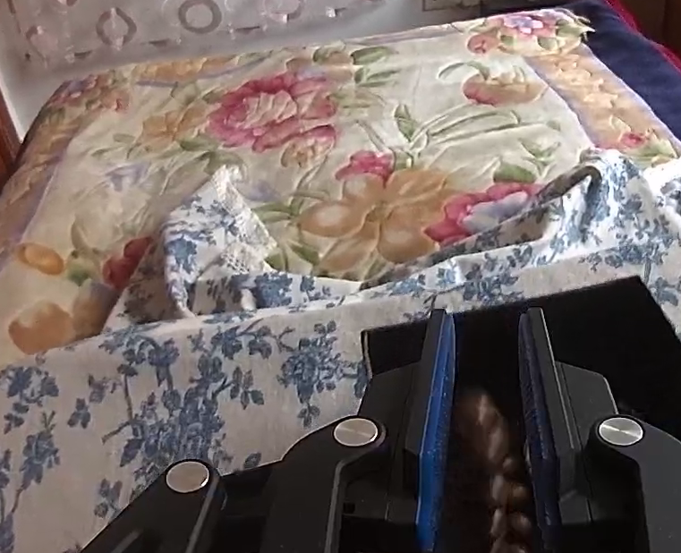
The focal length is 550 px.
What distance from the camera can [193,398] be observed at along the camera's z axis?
0.951ft

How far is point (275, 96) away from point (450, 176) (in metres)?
0.477

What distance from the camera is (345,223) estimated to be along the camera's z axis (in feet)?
2.586

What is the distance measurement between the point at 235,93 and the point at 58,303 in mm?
635

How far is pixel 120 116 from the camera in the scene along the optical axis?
1.107 metres

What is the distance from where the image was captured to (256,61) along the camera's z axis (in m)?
1.239

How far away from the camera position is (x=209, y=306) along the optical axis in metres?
0.660

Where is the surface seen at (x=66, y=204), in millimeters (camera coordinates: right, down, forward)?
(-488, -102, 877)

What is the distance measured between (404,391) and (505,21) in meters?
1.348

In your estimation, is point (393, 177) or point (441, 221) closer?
point (441, 221)

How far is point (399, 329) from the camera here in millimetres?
229

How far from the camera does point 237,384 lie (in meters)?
0.291

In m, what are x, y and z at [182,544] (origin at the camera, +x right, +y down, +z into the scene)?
(-0.023, 0.036, 0.067)

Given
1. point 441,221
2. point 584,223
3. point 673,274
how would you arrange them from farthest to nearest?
1. point 441,221
2. point 584,223
3. point 673,274

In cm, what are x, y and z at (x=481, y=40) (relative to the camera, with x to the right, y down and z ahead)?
(31.4, -54.5, 116.1)

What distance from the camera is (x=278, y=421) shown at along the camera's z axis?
0.273 meters

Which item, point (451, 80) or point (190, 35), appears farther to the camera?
point (190, 35)

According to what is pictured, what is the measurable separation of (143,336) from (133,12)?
1.854 metres

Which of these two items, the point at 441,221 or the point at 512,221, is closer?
the point at 512,221

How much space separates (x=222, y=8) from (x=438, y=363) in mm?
2012

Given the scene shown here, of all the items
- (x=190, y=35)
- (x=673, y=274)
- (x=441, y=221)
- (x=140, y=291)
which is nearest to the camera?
(x=673, y=274)

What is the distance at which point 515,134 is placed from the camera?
892 millimetres

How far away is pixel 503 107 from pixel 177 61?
0.815m
